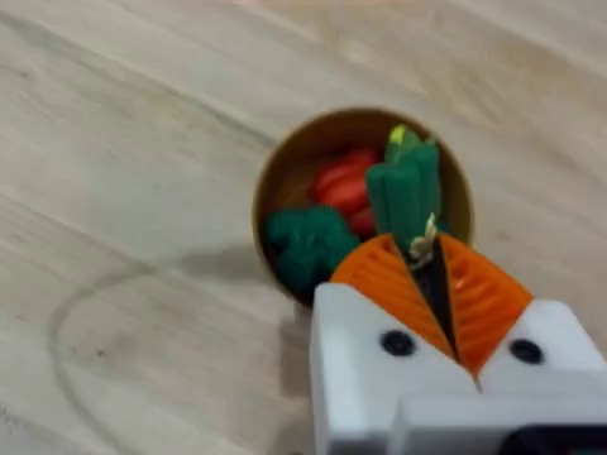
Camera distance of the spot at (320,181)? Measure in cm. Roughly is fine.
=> 32 cm
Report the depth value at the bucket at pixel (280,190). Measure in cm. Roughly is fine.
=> 33 cm
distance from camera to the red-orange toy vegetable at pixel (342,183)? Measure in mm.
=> 318 mm
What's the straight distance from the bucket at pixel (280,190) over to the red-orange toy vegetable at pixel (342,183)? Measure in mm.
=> 45 mm
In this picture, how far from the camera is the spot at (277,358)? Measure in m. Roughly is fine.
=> 0.36 m
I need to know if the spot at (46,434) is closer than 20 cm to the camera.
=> no
